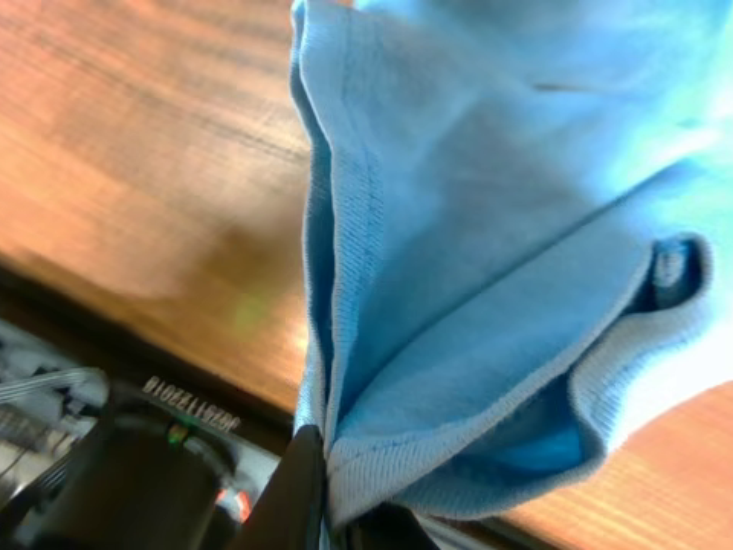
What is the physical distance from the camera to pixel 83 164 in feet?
0.580

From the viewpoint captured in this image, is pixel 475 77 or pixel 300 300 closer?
pixel 475 77

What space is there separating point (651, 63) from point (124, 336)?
0.772 feet

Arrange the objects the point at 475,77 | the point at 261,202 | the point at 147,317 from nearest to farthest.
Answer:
the point at 475,77 < the point at 261,202 < the point at 147,317

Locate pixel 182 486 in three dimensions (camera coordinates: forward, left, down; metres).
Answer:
(0.205, 0.078, 0.090)

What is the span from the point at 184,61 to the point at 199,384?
0.152m

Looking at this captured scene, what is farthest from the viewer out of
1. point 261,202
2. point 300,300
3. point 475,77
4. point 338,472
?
point 300,300

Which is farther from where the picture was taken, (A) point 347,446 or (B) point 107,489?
(B) point 107,489

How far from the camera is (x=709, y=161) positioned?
0.132 metres

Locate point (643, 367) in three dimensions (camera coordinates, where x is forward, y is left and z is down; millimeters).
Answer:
(142, -77, 26)

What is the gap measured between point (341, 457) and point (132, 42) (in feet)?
0.446

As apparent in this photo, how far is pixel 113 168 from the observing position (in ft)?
0.574

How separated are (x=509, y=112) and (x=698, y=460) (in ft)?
0.557

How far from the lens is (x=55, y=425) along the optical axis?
253mm

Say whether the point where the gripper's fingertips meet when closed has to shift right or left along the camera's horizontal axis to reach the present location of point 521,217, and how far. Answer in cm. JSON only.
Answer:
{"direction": "right", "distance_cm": 5.0}

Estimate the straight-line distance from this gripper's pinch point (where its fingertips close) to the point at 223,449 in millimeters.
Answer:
154

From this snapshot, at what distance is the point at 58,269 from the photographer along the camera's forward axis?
21.6 centimetres

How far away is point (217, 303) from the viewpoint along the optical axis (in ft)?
0.682

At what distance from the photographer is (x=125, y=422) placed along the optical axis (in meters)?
0.206

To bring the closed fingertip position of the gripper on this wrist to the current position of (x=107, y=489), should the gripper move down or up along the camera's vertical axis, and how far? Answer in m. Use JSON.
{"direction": "down", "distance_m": 0.049}

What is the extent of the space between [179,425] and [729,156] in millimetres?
215

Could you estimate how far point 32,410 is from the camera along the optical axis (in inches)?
9.90

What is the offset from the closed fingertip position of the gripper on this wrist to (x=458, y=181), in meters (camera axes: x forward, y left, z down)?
(0.046, -0.033, -0.060)

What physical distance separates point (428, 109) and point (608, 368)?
0.283 feet

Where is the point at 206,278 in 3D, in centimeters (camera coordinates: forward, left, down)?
(20.1, 6.6, 0.2)

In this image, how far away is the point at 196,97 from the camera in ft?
0.497
